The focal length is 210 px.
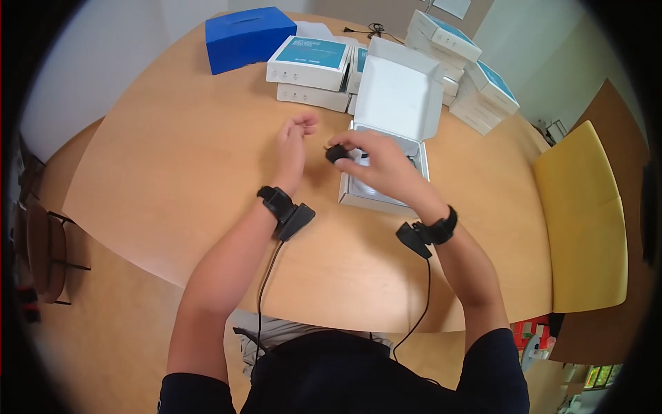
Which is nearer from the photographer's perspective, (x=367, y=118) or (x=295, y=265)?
(x=295, y=265)

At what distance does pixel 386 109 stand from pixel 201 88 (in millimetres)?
534

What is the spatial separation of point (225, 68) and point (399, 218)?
0.612m

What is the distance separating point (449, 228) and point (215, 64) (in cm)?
68.5

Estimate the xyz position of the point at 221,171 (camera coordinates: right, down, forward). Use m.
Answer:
(-0.228, -0.088, 0.386)

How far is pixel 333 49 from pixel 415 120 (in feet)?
0.881

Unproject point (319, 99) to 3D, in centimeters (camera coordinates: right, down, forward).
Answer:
(-3.1, -27.3, 45.2)

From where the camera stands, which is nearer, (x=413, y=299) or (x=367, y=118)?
(x=413, y=299)

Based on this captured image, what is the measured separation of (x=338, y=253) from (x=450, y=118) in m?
0.597

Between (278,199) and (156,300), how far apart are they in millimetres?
654

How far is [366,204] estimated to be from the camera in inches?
16.06

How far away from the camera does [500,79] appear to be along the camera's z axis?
43.8cm

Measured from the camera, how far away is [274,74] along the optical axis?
391mm

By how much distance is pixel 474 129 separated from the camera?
0.602 meters

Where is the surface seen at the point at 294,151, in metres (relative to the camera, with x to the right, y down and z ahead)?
(-0.063, -0.104, 0.333)

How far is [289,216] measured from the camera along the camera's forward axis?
1.115 ft

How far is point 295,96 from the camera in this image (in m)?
0.445

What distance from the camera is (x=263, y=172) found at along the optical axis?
398mm

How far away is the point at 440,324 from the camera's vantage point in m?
0.356

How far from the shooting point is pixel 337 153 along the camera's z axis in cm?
33.7
